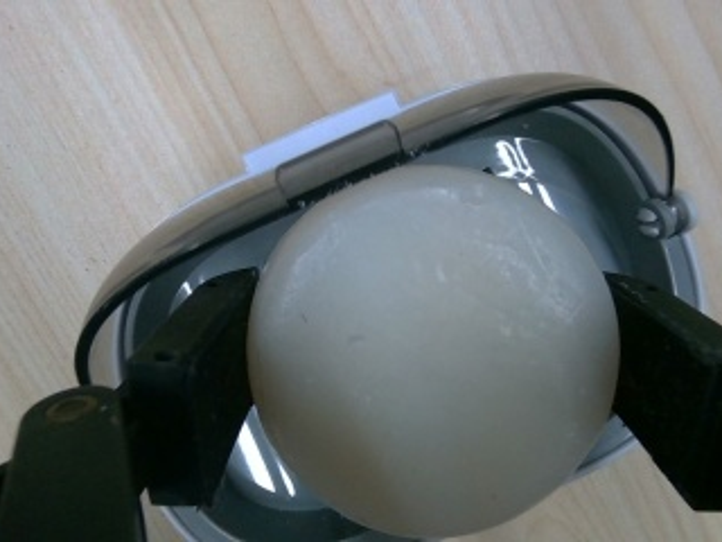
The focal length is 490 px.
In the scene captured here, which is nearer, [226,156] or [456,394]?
[456,394]

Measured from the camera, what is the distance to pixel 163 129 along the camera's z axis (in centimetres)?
14.1

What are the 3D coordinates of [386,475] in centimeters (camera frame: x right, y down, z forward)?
(0.4, 3.0, 7.1)

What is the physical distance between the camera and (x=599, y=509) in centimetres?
16.7

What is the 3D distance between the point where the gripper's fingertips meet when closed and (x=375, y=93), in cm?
6.5

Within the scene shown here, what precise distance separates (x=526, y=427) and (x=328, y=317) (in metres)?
0.03

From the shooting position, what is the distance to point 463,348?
0.07 meters

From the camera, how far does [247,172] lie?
0.14m

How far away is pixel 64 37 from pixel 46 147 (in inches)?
1.20

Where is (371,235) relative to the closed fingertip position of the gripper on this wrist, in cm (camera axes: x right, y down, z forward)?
(-1.2, -1.1, -4.1)

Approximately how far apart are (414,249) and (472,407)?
2.4 centimetres

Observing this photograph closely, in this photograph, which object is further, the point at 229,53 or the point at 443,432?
the point at 229,53

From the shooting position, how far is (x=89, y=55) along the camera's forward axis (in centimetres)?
13.7

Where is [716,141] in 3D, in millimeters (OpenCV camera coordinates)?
(112, -41, 148)

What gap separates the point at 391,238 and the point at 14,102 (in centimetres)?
12.8

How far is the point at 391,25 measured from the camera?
5.47 inches

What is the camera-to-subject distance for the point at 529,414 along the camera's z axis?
70 mm

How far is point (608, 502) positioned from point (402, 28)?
0.556ft

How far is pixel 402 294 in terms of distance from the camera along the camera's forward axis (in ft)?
0.23

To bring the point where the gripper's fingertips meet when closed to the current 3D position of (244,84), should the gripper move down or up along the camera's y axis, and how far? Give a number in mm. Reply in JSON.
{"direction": "up", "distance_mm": 59}

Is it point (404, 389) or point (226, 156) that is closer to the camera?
point (404, 389)

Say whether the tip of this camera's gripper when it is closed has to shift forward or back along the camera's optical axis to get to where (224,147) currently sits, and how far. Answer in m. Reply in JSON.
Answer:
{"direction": "forward", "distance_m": 0.031}

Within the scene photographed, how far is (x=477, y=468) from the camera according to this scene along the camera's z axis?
7.1 cm

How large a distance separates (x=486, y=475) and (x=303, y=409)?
0.03 metres

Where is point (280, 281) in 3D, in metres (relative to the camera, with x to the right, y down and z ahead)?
(-0.012, 0.002, 0.074)
